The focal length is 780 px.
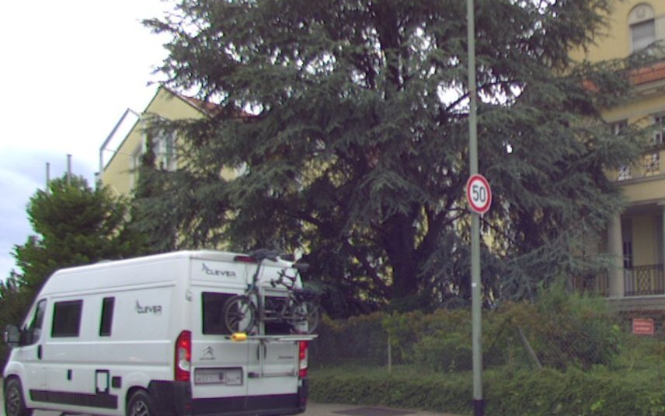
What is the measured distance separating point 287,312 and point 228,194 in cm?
808

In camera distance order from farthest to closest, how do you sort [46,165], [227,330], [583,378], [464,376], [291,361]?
1. [46,165]
2. [464,376]
3. [583,378]
4. [291,361]
5. [227,330]

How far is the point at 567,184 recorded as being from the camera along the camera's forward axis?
18.2 metres

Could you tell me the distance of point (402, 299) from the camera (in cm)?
2041

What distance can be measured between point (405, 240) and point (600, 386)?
10.1m

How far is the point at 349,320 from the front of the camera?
32.8 feet

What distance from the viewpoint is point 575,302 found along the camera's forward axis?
11825 millimetres

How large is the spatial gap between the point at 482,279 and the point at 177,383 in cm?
1077

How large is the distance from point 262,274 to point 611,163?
1200 cm

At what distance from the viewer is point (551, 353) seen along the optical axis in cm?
1161

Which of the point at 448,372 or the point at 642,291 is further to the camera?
the point at 642,291

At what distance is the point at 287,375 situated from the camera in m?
9.55

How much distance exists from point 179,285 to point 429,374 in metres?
5.86

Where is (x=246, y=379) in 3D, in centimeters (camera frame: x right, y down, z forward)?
(-99, 194, 913)

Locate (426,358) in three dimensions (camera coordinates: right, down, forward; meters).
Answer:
(1.72, 2.68, 14.08)

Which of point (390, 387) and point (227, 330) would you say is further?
point (390, 387)

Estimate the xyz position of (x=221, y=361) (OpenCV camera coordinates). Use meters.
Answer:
(-1.24, 1.70, 8.90)

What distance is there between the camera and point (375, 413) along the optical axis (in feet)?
42.5

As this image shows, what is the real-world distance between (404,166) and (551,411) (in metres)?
6.34

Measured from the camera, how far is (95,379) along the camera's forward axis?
11139 millimetres

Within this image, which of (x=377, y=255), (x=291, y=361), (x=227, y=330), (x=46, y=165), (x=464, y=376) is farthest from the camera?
(x=46, y=165)

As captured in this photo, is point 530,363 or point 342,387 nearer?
point 342,387

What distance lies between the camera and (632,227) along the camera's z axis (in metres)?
24.3
